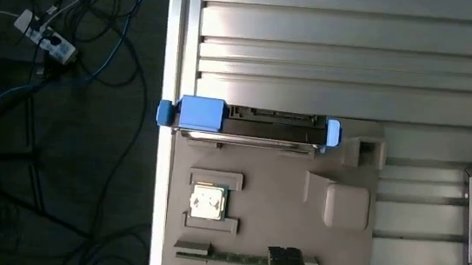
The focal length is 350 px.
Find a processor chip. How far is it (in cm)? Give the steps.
Pixel: (208, 200)
Opposite edges: (189, 199), (225, 203)
Size in the image = √((225 − 189)² + (203 − 199)²) = 36 px
Actual size ≈ 3.6 cm
Distance from the camera = focal length × actual size ÷ size in the image = 350 × 3.6 ÷ 36 = 35.0 cm
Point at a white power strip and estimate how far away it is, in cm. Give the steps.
Pixel: (63, 52)
Opposite edges: (19, 16), (72, 58)
Size in the image = √((72 − 19)² + (58 − 16)²) = 68 px
Actual size ≈ 23.9 cm
Distance from the camera = focal length × actual size ÷ size in the image = 350 × 23.9 ÷ 68 = 123.0 cm
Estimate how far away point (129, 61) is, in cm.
120.6
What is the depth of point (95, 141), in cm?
119.7
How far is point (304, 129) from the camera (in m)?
0.22
